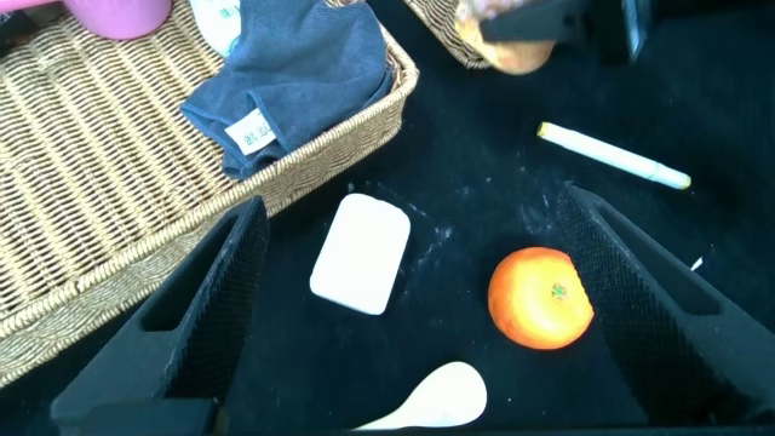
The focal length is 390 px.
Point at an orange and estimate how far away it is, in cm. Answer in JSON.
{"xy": [541, 298], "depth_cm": 27.0}
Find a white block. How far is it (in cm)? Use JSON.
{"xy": [360, 253], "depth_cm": 29.4}
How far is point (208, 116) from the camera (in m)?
0.319
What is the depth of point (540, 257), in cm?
28.4
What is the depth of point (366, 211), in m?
0.306
